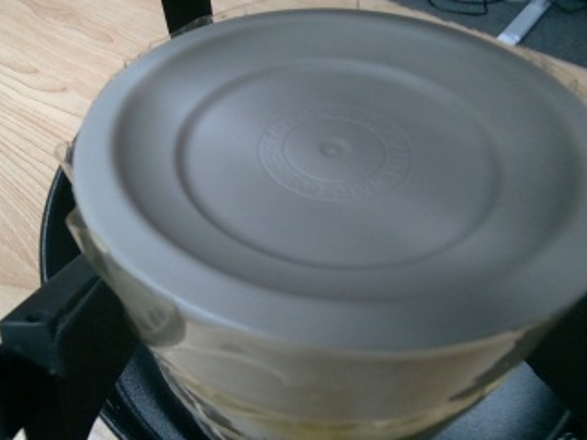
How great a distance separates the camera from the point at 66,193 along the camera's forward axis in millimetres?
164

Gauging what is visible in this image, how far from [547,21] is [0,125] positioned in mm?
1834

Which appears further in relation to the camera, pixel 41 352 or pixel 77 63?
pixel 77 63

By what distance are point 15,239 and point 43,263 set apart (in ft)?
0.268

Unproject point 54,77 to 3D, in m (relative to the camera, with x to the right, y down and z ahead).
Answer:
(-0.166, -0.099, 0.269)

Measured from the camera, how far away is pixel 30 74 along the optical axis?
0.886 feet

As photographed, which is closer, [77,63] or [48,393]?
[48,393]

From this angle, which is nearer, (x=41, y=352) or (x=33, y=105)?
(x=41, y=352)

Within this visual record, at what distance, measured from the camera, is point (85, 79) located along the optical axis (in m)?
0.269

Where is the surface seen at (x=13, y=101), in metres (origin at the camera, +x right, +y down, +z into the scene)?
(-0.184, -0.078, 0.254)

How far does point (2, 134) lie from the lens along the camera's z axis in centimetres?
23.6

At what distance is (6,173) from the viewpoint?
219mm

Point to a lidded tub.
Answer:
(351,211)

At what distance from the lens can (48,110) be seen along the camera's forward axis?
0.250m

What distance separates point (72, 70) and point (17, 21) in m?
0.088

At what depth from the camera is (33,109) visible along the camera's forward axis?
25.0 cm

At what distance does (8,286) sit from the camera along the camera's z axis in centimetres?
18.1

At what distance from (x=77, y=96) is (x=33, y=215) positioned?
97mm
